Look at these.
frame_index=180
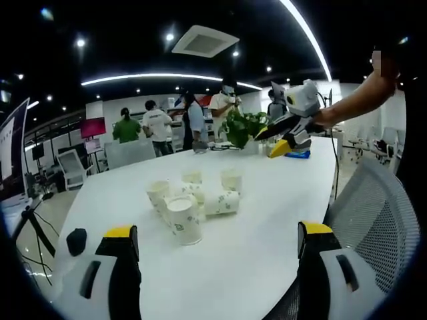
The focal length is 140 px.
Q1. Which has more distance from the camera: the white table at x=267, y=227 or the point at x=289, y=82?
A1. the point at x=289, y=82

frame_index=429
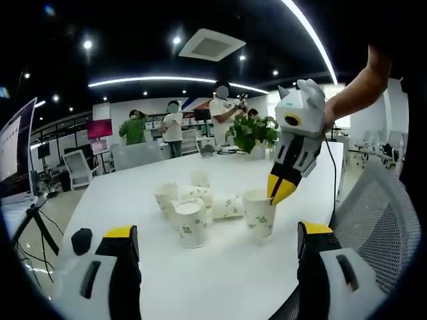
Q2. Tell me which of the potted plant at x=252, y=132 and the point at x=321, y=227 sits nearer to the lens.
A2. the point at x=321, y=227

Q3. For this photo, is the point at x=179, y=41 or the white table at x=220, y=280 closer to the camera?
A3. the white table at x=220, y=280

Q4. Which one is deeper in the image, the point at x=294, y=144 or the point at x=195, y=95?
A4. the point at x=195, y=95

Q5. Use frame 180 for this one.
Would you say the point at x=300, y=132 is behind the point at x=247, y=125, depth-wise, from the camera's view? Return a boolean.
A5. false

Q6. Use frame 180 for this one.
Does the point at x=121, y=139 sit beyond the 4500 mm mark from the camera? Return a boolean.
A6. false

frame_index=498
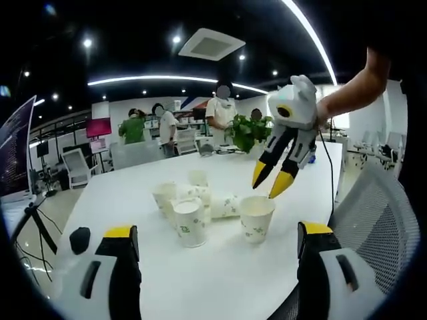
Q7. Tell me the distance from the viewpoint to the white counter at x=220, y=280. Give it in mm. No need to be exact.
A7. 168 mm

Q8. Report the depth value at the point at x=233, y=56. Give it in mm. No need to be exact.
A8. 3044 mm

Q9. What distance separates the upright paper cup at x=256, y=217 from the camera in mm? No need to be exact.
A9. 218 mm

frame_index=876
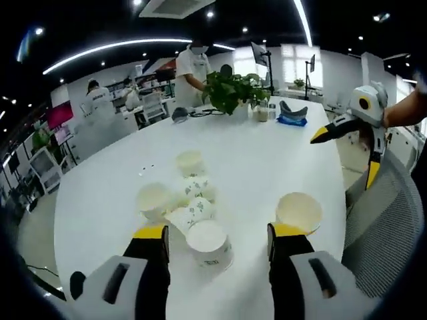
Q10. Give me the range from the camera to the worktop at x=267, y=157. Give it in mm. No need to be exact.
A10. 454 mm

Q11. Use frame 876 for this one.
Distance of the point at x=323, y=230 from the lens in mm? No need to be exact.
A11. 197 mm

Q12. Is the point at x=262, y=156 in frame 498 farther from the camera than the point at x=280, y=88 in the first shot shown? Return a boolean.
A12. false

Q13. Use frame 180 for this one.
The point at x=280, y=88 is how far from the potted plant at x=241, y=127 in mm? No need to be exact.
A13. 1822 mm

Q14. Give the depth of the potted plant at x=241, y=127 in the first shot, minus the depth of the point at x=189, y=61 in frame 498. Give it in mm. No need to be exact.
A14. -2218 mm

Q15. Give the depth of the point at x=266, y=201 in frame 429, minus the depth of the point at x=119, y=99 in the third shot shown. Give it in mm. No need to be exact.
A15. -3777 mm

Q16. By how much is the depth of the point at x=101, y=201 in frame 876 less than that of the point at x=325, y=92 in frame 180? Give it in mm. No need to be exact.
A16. 3444 mm

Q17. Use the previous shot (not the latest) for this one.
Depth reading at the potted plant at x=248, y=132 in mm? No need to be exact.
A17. 828 mm

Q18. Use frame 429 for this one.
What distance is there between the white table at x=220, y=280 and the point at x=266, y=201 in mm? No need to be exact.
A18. 157 mm

